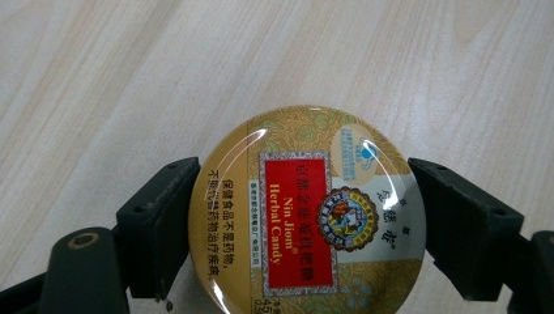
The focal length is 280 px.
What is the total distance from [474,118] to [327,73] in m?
0.064

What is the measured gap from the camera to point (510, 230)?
62 mm

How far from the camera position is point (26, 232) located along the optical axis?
0.102 metres

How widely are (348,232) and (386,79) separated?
75 millimetres

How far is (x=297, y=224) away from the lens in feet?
0.234

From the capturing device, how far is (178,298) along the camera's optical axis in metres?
0.100

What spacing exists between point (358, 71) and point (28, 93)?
0.134m

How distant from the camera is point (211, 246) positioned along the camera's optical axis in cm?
7.0

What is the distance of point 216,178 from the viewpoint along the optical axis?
0.073 metres

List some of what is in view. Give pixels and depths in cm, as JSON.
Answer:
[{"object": "small round gold-and-red candy tin", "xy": [307, 212], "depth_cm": 7.2}]

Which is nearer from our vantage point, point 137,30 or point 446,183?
point 446,183

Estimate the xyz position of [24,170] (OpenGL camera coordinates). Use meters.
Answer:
(-0.096, -0.005, -0.106)

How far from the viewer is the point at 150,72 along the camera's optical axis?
0.115 metres

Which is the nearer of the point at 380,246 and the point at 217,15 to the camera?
the point at 380,246

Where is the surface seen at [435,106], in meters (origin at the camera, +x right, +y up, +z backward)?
(0.066, 0.021, -0.117)

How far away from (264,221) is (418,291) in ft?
0.239

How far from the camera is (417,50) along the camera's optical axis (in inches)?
4.79

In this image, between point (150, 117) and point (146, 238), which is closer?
point (146, 238)
